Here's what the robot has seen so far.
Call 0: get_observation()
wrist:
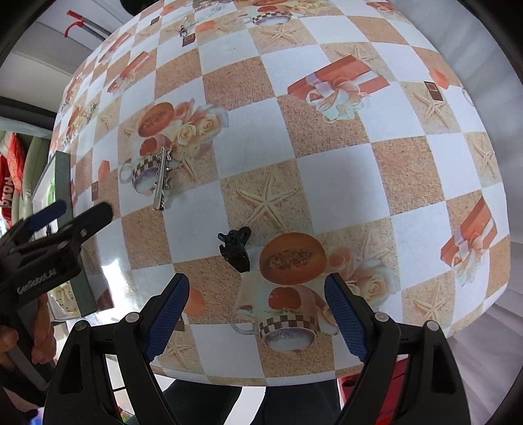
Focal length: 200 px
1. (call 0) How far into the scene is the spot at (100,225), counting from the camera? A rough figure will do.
Looks like 0.12 meters.
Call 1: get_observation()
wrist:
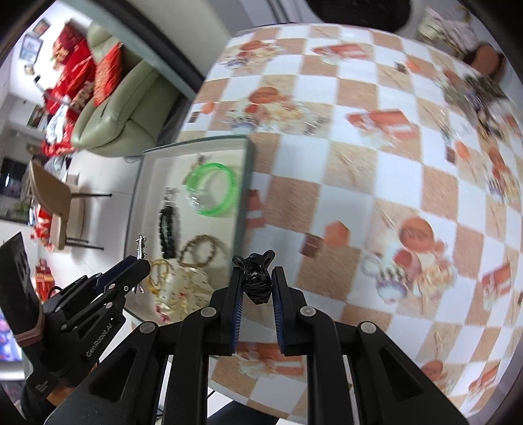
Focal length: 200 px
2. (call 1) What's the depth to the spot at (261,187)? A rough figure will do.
It's about 0.26 meters away.
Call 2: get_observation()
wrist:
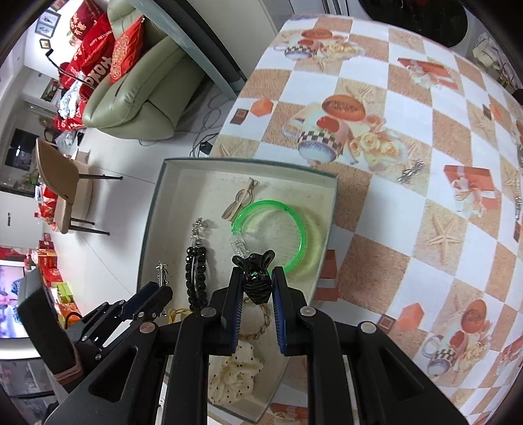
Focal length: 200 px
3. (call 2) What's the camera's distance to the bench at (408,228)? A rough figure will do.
I'd estimate 0.16 meters.
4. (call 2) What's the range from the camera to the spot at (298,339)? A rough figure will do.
It's roughly 0.07 meters from the lens.
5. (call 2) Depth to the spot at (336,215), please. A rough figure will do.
Looks like 0.19 meters.
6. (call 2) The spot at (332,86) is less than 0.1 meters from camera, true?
No.
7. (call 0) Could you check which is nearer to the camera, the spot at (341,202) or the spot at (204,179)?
The closer one is the spot at (341,202).
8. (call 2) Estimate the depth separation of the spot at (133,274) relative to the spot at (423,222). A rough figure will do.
My estimate is 0.95 meters.
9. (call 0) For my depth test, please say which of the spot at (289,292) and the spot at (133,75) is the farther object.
The spot at (133,75) is the farther one.
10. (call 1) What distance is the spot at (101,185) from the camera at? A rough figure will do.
About 1.42 meters.
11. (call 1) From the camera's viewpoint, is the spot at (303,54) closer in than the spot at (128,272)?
No.
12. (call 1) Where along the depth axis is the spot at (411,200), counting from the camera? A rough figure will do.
0.19 meters, roughly.
